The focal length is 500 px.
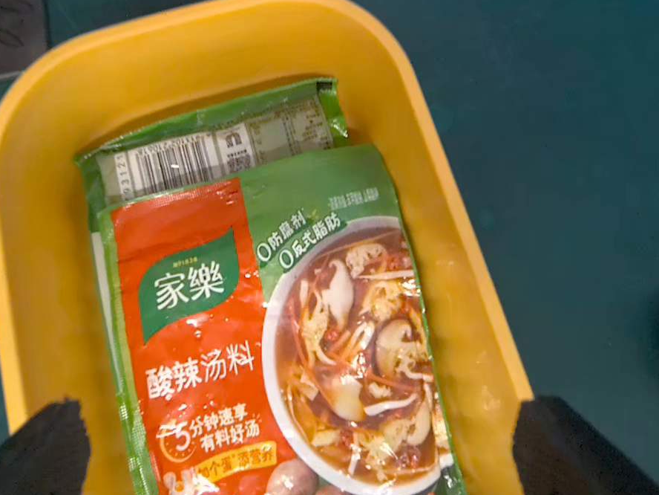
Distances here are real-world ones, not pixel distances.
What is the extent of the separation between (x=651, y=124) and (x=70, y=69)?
29.0 centimetres

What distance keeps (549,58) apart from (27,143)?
261 millimetres

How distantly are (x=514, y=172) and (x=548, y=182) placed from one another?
0.02m

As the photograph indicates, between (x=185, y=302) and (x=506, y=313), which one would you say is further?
(x=506, y=313)

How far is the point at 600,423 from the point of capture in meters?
0.26

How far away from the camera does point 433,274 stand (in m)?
0.21

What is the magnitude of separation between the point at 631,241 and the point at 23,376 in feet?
0.90

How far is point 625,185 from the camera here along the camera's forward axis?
0.887ft

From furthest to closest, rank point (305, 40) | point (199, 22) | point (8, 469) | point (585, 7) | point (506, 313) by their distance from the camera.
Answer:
point (585, 7) → point (506, 313) → point (305, 40) → point (199, 22) → point (8, 469)

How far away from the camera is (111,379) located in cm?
21.2

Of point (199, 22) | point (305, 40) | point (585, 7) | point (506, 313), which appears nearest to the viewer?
point (199, 22)

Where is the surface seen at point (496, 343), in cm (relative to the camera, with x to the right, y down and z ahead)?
(5.7, 2.9, 18.7)

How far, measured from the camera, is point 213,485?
20.1cm

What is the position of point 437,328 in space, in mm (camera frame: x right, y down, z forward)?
(44, 28, 218)

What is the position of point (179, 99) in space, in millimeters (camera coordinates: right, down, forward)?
(-68, -63, 214)

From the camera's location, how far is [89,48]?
0.17 m

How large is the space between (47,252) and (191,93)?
85 millimetres

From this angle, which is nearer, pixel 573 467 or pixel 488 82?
pixel 573 467

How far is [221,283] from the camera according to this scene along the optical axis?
199 mm

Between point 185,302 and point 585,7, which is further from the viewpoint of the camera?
point 585,7

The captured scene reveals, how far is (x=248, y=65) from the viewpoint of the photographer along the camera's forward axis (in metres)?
0.21

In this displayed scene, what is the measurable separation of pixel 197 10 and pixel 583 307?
221 millimetres

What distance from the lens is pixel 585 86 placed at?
0.27 metres
